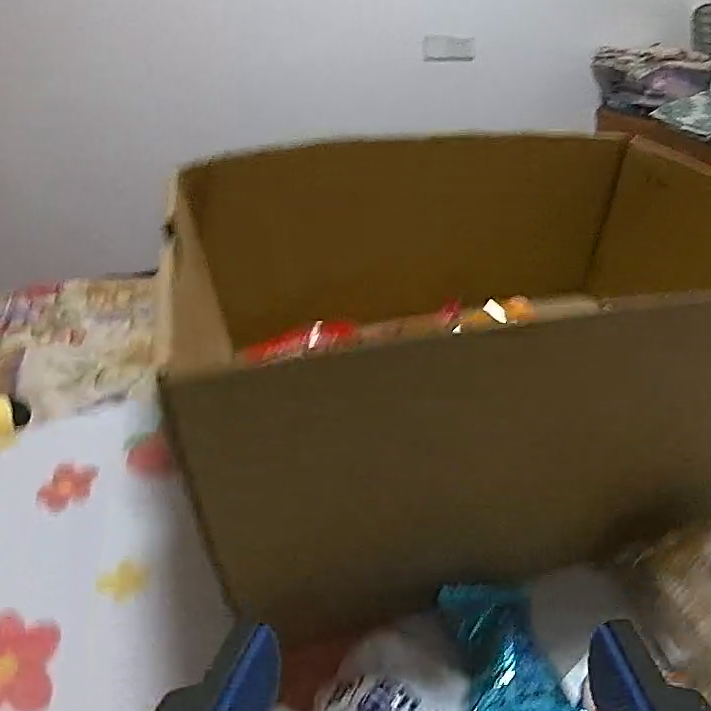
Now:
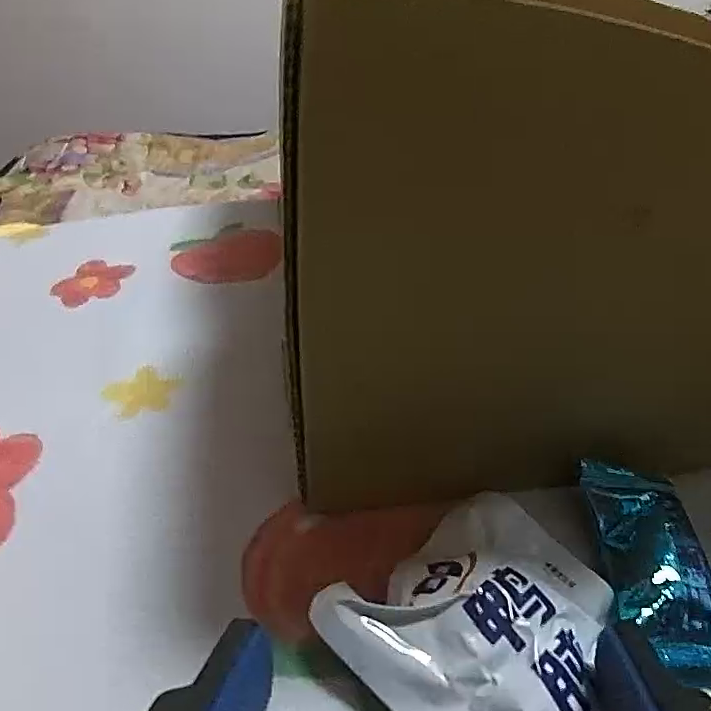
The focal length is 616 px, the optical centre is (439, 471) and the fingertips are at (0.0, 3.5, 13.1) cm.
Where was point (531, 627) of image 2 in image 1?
out of view
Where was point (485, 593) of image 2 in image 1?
[371, 697]
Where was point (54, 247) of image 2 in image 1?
[29, 451]
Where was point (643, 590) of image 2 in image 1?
[488, 677]
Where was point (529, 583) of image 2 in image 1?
[402, 685]
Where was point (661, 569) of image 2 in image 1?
[501, 662]
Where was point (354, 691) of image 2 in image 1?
out of view
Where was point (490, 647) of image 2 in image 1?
out of view
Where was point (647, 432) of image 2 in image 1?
[507, 551]
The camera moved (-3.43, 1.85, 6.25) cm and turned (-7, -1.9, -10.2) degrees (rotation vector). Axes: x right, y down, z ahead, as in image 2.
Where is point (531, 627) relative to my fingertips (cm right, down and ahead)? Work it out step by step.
In image 1: out of view, so can't triangulate
Depth ≈ 11.9 cm
Right of the camera = (x - centre x) × depth / focal length = (531 - 439) × 11.9 / 616 = 1.8 cm
Down from the camera = (y - centre y) × depth / focal length = (627 - 471) × 11.9 / 616 = 3.0 cm
From the fingertips = (right, down, depth) - fingertips = (1.8, 3.0, 11.9) - (0.0, 3.5, 13.1) = (1.8, -0.5, -1.2) cm
Is that point where the fingertips would close? yes
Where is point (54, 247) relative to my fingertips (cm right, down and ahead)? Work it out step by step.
In image 1: (29, 451)
Lens distortion: too large to triangulate
Depth ≈ 23.2 cm
Right of the camera ≈ -17.9 cm
Down from the camera ≈ -10.5 cm
From the fingertips = (right, down, depth) - fingertips = (-17.9, -10.5, 23.2) - (0.0, 3.5, 13.1) = (-17.9, -14.0, 10.1) cm
Is that point where the fingertips would close? no
